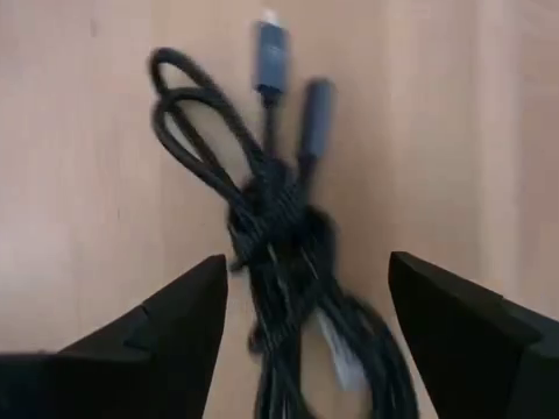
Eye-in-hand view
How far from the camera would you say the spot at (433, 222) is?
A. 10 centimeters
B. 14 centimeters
B
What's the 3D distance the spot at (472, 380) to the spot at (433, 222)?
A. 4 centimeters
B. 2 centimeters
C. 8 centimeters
C
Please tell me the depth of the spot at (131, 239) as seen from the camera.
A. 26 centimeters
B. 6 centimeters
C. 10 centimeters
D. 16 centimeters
D
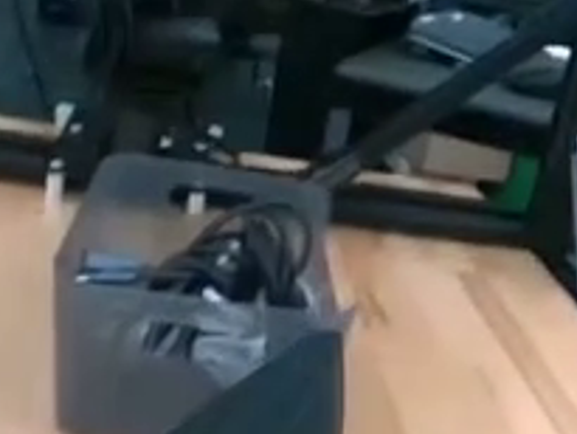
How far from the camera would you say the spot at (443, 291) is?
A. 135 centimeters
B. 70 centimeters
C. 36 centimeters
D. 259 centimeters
B
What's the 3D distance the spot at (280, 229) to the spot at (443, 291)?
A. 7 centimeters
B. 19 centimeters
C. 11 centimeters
B
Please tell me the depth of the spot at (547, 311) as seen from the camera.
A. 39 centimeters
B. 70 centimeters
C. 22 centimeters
B
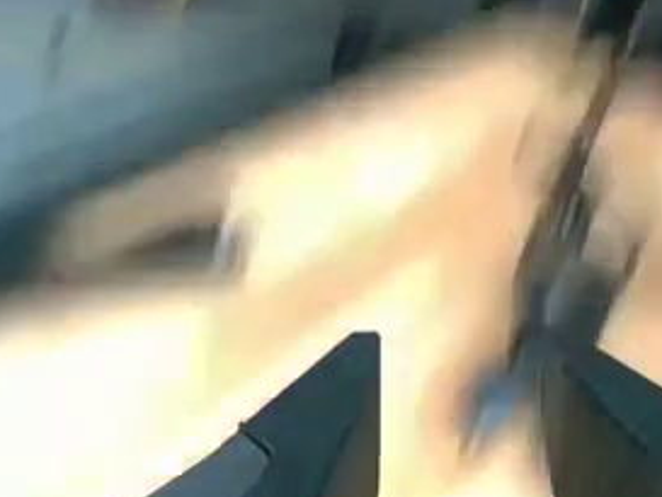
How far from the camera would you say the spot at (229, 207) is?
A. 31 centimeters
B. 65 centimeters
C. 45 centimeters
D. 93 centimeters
C
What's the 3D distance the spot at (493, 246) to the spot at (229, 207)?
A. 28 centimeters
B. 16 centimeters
B
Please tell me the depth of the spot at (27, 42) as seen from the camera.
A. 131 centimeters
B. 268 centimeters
B
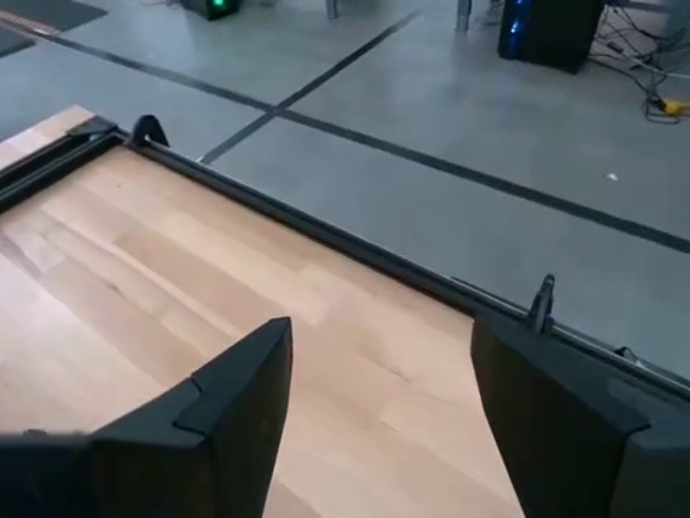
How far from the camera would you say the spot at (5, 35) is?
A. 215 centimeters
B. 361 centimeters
B
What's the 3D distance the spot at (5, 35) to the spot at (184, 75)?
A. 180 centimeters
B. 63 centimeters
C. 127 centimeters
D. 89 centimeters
A
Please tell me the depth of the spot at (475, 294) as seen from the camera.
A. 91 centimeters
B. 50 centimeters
B
